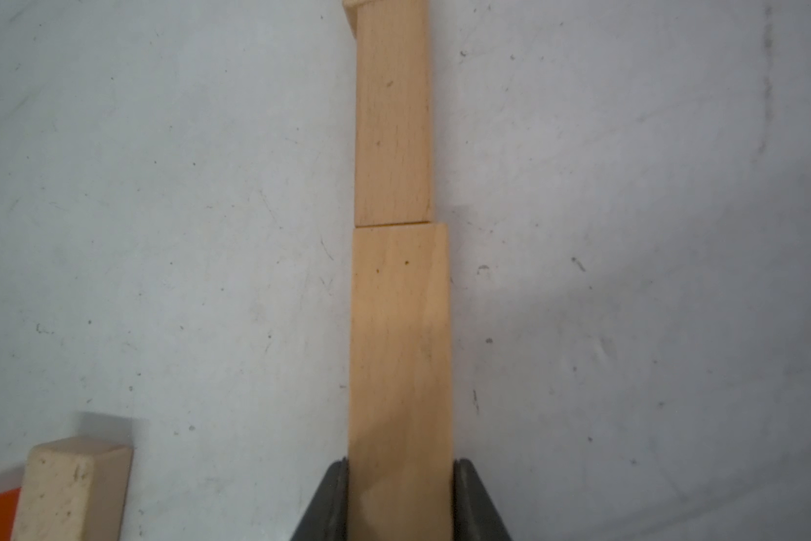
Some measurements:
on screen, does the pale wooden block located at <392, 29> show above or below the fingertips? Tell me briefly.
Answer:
In the picture, the pale wooden block located at <392, 29> is above the fingertips.
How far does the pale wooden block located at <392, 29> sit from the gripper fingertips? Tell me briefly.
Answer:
13.0 cm in a straight line.
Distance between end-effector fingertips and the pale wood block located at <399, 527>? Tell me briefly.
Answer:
About 1.3 cm from the pale wood block located at <399, 527>.
